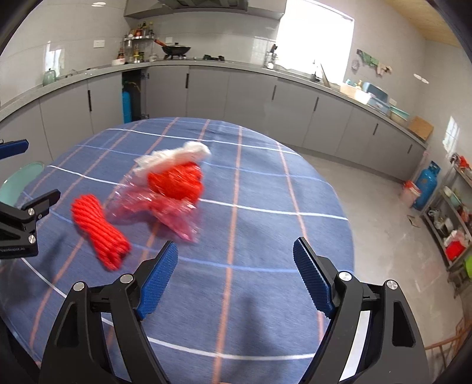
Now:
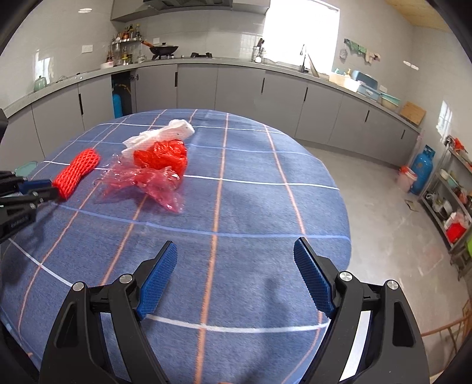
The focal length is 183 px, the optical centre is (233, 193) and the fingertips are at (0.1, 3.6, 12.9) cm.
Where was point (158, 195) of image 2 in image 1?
[173, 223]
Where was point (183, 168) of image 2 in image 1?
[199, 195]
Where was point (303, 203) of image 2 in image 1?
[314, 235]
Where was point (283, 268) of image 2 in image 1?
[291, 303]
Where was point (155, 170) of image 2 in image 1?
[171, 199]
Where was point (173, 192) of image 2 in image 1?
[189, 220]
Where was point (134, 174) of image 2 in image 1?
[148, 199]
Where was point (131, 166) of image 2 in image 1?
[145, 189]
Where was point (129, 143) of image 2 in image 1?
[141, 162]
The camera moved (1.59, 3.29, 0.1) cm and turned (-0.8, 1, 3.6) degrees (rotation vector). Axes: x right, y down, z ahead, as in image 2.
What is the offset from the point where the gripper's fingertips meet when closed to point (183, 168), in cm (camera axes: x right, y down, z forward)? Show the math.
In image 1: (199, 195)
Lens distortion: small
Without the rotation = (199, 195) rotated by (0.8, -1, -3.6) degrees = (196, 195)
Parallax in y = 195 - 168 = 27 px
Pixels from centre = 195 - 193 = 2 px
Depth = (focal length × move down - pixels from centre × move ahead) / parallax = (183 × 3.29 - 2 × 0.1) / 27 = (602.07 - 0.2) / 27 = 601.87 / 27 = 22.3 cm
Right of the camera ≈ -6.2 cm
Down from the camera ≈ -3.2 cm
Offset = (right, down, depth) - fingertips = (-6.2, -3.2, 22.3) - (0.1, 3.6, 12.9) = (-6.3, -6.8, 9.4) cm
Would the fingertips close on that exact spot? no
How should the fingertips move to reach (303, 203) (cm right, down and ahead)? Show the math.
In image 1: (314, 235)
Lens distortion: too large to triangulate
Estimated depth ≈ 21.9 cm
Right of the camera ≈ 8.9 cm
Down from the camera ≈ 1.2 cm
Offset = (right, down, depth) - fingertips = (8.9, 1.2, 21.9) - (0.1, 3.6, 12.9) = (8.8, -2.4, 9.0) cm
Would the fingertips close on that exact spot? no
